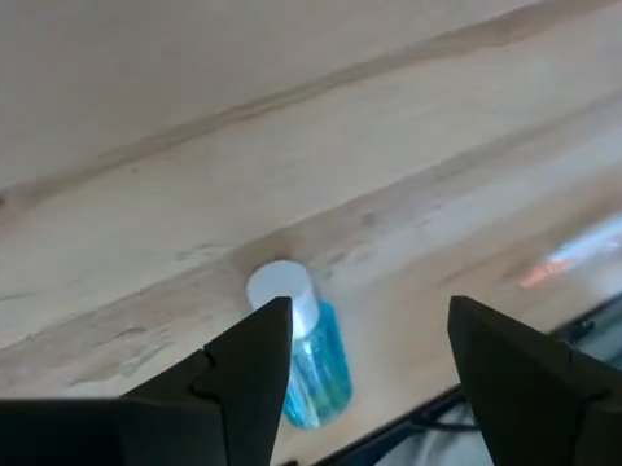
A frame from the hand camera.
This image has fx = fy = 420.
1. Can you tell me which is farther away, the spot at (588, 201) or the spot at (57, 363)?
The spot at (588, 201).
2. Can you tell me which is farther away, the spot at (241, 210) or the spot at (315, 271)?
The spot at (315, 271).
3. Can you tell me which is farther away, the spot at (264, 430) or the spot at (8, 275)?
The spot at (8, 275).
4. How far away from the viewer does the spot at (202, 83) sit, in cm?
11.4 centimetres.
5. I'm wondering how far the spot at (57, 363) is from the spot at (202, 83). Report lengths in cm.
10.9 centimetres.
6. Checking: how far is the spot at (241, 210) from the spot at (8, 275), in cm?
6.9 centimetres.
